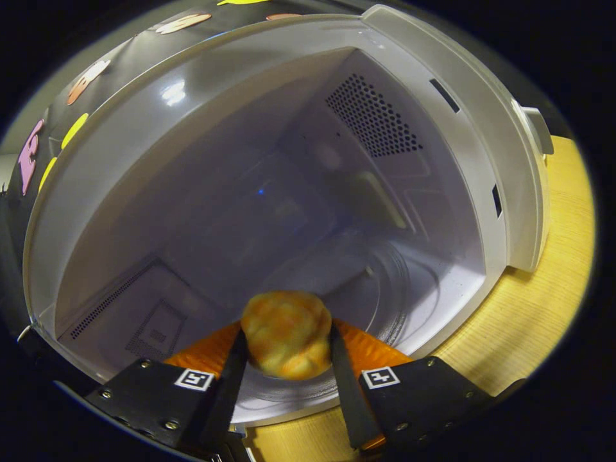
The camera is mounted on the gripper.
Input: Could you tell me how far apart point x=307, y=322 and the golden bun at pixel x=287, y=333 really are (metres)? Leave out the unit.
Output: 0.013
Input: Could you tell me how far apart point x=134, y=357 and point x=269, y=261 really are (metres)? Leave out the unit.
Output: 0.239
Input: Could you tell me how far apart point x=291, y=362 and point x=222, y=220 really are (metres)? Leave out the unit.
Output: 0.235
Input: Could you tell me how far apart point x=292, y=367 and point x=199, y=224 really are (metres)? Leave out the unit.
Output: 0.248
Input: What's the range from the camera to the golden bun at pixel x=287, y=333 (metres)? Leave out the unit.
Output: 0.101
